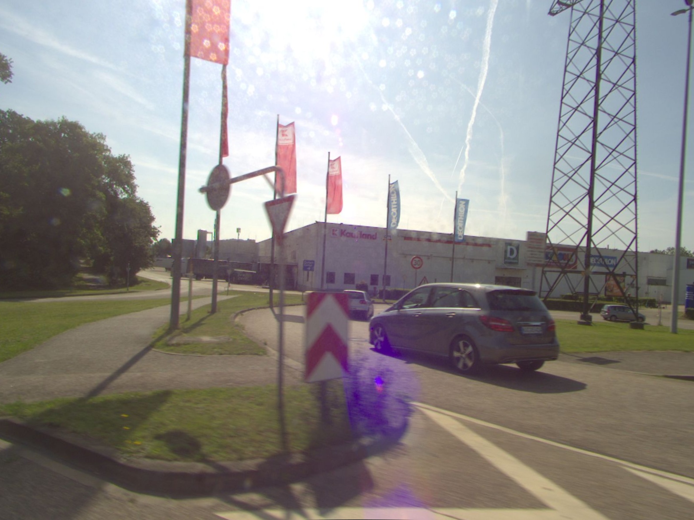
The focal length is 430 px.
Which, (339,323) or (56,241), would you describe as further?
(56,241)

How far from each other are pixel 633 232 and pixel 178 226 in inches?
1284

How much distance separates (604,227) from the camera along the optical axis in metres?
33.8

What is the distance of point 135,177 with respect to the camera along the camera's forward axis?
181ft

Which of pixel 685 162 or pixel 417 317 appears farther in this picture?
pixel 685 162

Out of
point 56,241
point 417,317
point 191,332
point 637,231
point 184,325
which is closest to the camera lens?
point 417,317

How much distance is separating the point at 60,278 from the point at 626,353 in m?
45.4

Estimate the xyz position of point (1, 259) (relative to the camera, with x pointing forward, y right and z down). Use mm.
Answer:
(38154, -30201, -31)

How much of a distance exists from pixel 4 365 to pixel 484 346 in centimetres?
822

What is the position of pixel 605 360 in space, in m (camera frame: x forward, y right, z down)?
(9.56, 5.93, 2.22)

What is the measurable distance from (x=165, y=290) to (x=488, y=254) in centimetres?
4900

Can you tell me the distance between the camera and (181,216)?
11425 millimetres

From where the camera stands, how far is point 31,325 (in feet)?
42.5

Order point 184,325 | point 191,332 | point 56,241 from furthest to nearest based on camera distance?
1. point 56,241
2. point 184,325
3. point 191,332

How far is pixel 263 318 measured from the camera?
61.6 feet

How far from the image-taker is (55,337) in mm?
10688

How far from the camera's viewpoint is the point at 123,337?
35.0 ft

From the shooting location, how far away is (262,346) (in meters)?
8.70

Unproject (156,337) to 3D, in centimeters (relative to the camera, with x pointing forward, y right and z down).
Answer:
(1026, -453, 178)

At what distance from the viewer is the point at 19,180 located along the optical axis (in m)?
37.6

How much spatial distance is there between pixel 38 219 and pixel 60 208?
319cm

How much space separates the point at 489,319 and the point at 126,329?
10.2 meters

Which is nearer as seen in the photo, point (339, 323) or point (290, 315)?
point (339, 323)
